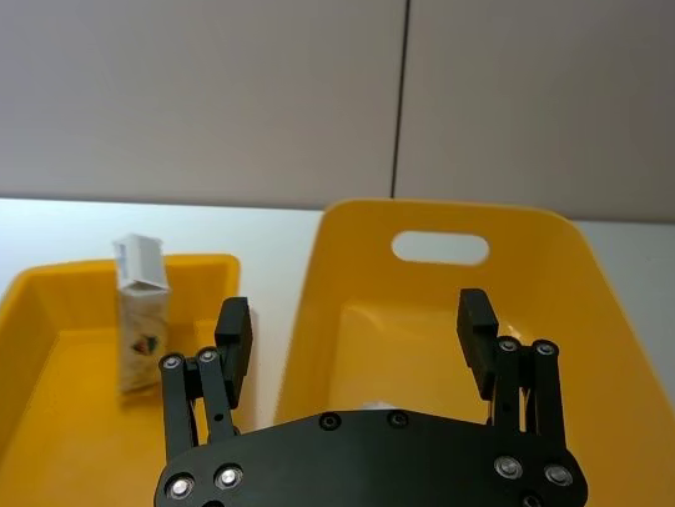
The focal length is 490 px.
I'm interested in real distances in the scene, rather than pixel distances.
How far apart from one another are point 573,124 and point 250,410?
432 millimetres

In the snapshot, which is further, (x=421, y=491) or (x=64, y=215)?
(x=64, y=215)

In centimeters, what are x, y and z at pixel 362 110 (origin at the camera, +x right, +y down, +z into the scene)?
(2.7, -15.5, 52.7)

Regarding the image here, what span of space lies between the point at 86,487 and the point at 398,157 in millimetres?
427

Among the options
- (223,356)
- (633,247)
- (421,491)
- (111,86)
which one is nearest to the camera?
(421,491)

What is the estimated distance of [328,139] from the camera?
21.77 inches

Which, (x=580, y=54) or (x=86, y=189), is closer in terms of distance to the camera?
(x=580, y=54)

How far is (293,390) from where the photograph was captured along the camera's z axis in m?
0.303

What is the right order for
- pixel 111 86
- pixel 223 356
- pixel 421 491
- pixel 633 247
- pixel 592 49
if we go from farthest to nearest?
pixel 633 247 → pixel 111 86 → pixel 592 49 → pixel 223 356 → pixel 421 491

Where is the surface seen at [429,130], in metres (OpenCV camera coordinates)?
(0.102, -0.136, 0.537)

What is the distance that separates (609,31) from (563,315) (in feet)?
0.895

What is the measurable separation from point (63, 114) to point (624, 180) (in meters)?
0.646

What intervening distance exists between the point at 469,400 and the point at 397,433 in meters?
0.312

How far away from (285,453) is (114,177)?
1.872 ft

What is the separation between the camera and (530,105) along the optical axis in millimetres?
507

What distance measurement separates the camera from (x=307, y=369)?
34.2 cm

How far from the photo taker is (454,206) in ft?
1.337

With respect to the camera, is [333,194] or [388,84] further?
[333,194]

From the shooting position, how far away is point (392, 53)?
484 millimetres

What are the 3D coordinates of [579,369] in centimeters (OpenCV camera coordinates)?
(18.3, 8.7, 37.4)

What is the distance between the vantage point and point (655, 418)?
0.287 meters

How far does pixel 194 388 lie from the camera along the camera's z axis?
15.2 centimetres

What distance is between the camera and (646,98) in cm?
48.9
